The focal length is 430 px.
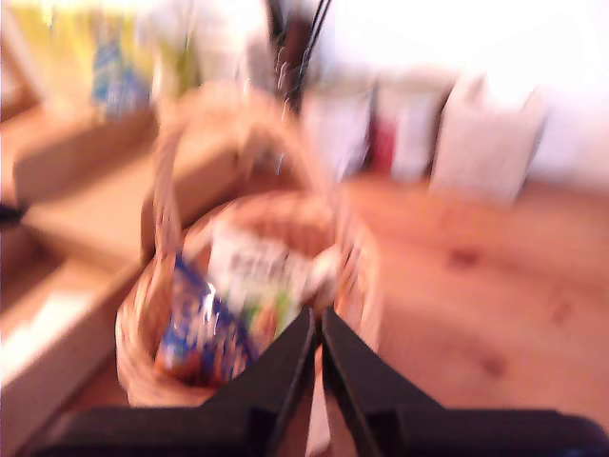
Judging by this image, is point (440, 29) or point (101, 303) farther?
point (440, 29)

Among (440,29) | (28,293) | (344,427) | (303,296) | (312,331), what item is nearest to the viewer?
(344,427)

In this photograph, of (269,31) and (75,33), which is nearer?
(269,31)

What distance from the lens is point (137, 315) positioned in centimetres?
31.3

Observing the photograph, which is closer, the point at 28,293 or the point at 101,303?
the point at 101,303

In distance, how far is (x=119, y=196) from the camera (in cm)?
53.6

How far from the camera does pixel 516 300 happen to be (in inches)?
17.91

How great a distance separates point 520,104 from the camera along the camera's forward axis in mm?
511

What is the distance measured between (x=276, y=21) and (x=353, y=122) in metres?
0.188

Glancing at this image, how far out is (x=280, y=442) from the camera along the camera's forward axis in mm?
75

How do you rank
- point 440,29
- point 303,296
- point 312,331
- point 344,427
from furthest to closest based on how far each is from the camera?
point 440,29
point 303,296
point 312,331
point 344,427

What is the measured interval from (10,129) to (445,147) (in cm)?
82.8

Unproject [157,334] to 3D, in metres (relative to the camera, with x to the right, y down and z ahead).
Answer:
(-0.113, 0.076, 0.319)

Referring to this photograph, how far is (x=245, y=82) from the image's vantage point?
0.680 m

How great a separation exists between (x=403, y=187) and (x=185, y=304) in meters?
0.411

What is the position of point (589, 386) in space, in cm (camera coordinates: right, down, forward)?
(24.6, 13.7, 38.0)

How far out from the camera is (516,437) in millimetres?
53

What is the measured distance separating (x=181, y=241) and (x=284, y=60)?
0.402 meters

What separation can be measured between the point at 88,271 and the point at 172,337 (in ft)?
0.974

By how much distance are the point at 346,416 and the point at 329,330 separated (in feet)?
0.086

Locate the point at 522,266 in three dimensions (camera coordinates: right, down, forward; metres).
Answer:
(0.240, 0.040, 0.491)

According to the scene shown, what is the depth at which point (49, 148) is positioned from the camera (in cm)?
52.4

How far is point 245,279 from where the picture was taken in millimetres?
358
